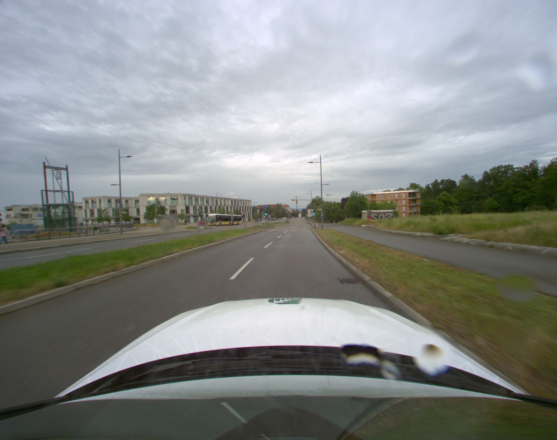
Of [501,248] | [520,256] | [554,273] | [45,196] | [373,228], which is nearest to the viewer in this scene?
[554,273]

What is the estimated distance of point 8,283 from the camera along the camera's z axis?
4400mm

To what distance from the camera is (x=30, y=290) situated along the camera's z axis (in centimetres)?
416

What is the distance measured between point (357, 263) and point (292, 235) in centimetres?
1278

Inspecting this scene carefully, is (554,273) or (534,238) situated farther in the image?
(534,238)

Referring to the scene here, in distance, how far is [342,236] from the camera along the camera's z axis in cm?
1514

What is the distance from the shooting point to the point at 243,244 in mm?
12662

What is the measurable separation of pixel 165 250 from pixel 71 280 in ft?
14.7

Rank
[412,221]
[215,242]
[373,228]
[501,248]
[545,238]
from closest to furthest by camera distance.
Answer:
1. [545,238]
2. [501,248]
3. [215,242]
4. [412,221]
5. [373,228]

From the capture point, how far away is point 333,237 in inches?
570

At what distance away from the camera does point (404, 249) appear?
28.2 ft

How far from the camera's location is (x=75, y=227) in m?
36.4

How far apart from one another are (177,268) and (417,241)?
10934 mm

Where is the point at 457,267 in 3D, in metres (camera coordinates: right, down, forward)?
(4.50, 1.24, 5.37)

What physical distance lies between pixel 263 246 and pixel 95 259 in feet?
23.0

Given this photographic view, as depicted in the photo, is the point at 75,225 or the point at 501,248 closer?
the point at 501,248

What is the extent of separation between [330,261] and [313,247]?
3.71 m

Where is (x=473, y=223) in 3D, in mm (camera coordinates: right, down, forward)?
(11386, 261, 12441)

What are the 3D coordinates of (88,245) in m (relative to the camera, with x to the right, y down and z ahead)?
(-13.14, 1.76, 14.14)

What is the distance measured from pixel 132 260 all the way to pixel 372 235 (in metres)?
13.7

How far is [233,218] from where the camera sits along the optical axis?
6809 cm

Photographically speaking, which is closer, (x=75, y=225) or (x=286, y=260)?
(x=286, y=260)

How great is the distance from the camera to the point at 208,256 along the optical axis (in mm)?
8581
